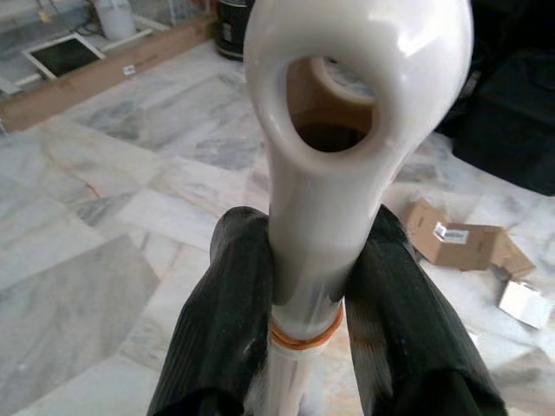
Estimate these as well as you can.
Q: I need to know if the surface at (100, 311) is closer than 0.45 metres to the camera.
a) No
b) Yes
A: a)
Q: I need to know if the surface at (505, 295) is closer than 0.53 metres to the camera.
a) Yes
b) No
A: b)
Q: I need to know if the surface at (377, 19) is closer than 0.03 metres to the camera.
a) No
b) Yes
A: a)
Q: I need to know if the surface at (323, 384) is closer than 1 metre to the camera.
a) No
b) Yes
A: b)
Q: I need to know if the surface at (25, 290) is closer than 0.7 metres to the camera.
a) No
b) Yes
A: a)
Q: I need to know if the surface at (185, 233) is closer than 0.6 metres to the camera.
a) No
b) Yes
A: a)
